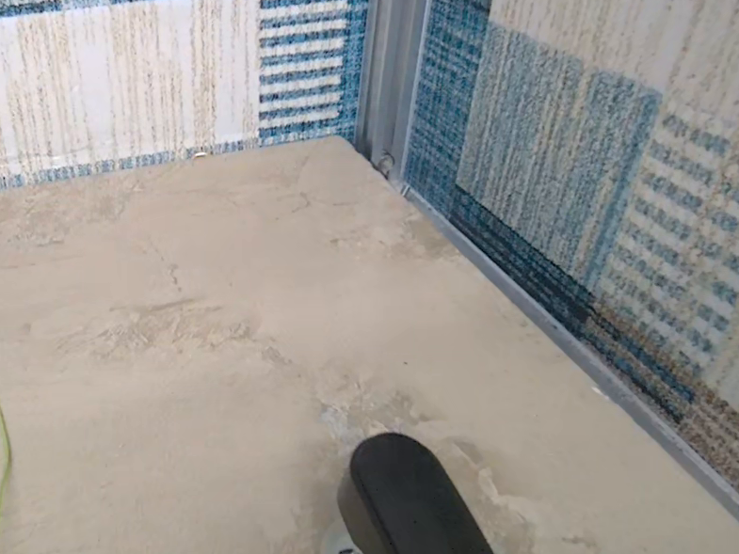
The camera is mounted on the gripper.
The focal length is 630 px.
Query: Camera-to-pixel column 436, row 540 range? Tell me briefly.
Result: The camera is 18.8 centimetres from pixel column 436, row 540.
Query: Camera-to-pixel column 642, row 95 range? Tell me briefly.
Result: The camera is 35.4 centimetres from pixel column 642, row 95.
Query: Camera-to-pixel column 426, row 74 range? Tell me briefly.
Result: The camera is 49.6 centimetres from pixel column 426, row 74.
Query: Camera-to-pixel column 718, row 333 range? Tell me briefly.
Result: The camera is 35.1 centimetres from pixel column 718, row 333.
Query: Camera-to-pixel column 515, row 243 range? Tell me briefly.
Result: The camera is 45.3 centimetres from pixel column 515, row 243.
